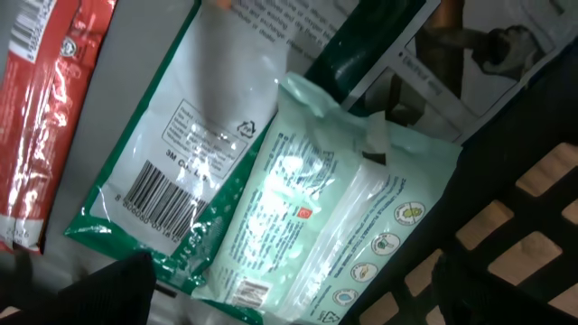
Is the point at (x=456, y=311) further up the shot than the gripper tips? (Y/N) N
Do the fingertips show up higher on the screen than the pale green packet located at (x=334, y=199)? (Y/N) N
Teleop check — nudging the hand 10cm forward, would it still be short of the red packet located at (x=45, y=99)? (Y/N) N
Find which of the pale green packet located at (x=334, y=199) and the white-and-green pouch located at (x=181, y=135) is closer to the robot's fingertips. the pale green packet
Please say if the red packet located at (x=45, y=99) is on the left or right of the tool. left
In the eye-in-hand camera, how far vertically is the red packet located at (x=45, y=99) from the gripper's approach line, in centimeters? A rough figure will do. up 4cm
